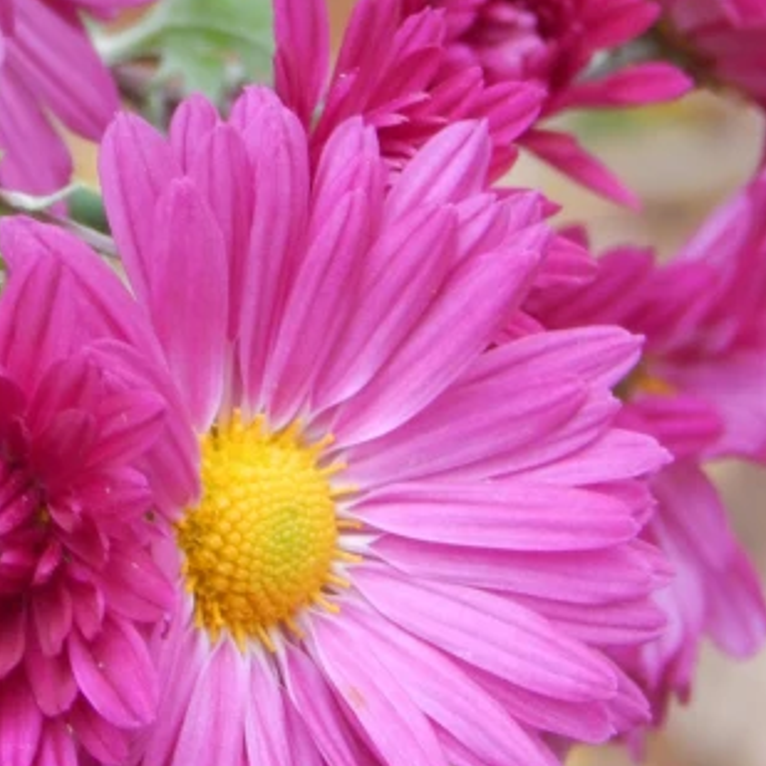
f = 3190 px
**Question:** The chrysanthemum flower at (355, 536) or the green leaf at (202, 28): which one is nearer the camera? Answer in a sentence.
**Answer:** In this photo, of the chrysanthemum flower at (355, 536) and the green leaf at (202, 28), the one closer to the camera is the chrysanthemum flower.

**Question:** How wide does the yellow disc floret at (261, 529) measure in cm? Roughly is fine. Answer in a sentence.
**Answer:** The estimated width of the yellow disc floret at (261, 529) is 1 centimetre.

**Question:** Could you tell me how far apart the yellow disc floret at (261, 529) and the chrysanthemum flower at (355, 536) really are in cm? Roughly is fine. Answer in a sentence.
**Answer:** As the crow flies, the yellow disc floret at (261, 529) to the chrysanthemum flower at (355, 536) is 1 centimetre.

